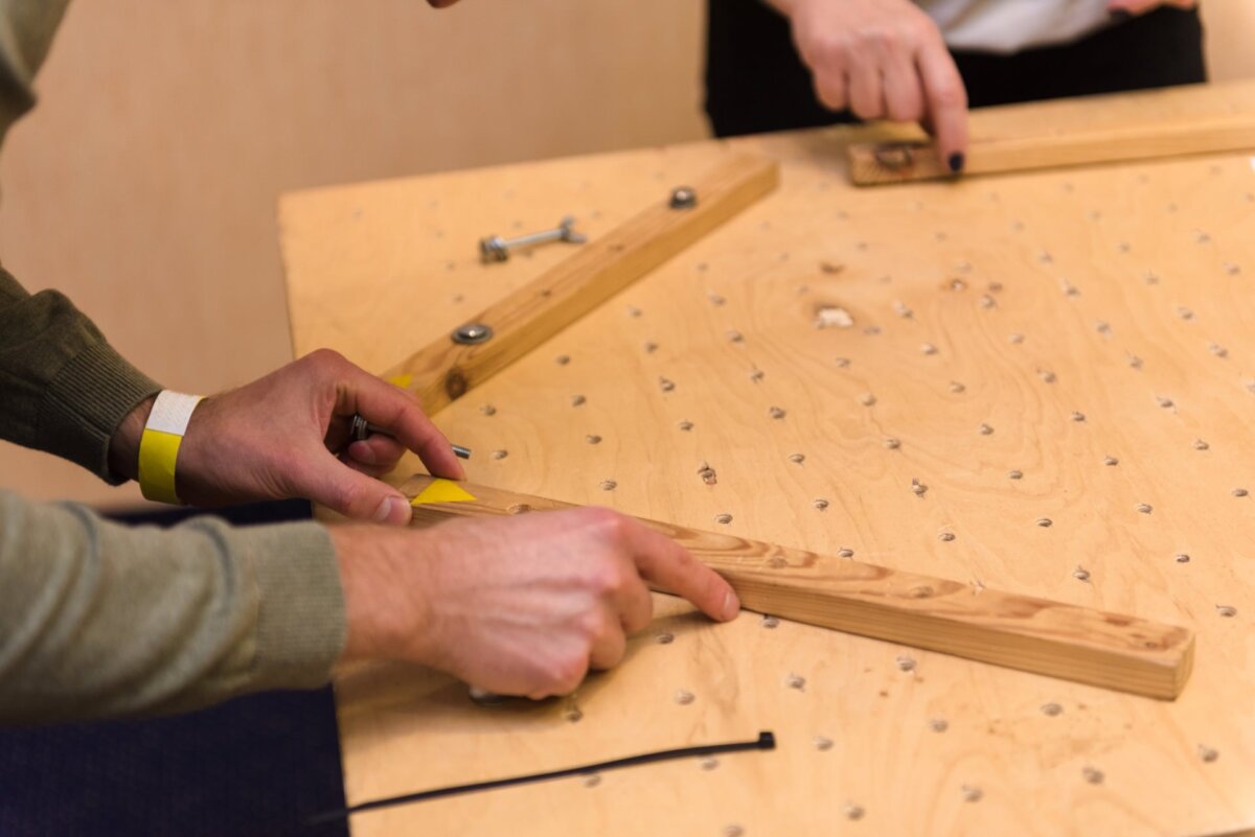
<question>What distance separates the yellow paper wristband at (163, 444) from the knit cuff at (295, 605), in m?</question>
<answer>0.282 m.</answer>
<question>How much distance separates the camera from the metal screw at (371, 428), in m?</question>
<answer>1.257 m.</answer>
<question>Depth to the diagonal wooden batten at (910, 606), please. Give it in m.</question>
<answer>1.067 m.</answer>
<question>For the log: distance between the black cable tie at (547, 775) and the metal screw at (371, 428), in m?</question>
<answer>0.325 m.</answer>
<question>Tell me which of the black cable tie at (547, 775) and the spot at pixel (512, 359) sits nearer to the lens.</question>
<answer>The black cable tie at (547, 775).</answer>
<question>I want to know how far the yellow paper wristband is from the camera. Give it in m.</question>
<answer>1.253 m.</answer>
